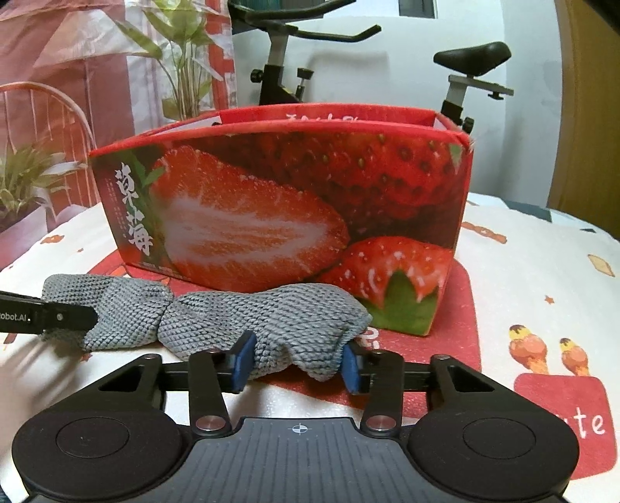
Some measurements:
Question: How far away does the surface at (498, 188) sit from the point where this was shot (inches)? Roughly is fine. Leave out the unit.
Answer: 35

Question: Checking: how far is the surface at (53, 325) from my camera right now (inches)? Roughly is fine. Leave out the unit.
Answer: 5

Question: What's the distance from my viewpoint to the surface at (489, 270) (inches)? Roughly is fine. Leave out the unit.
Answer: 9

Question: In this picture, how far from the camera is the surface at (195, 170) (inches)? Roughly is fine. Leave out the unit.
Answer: 7

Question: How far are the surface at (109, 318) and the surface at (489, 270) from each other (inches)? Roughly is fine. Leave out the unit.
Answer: 12

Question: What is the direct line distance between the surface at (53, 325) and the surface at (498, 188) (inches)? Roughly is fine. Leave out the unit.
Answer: 50

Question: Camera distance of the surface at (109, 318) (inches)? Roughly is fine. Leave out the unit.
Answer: 7

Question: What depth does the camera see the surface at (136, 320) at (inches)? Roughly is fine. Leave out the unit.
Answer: 7

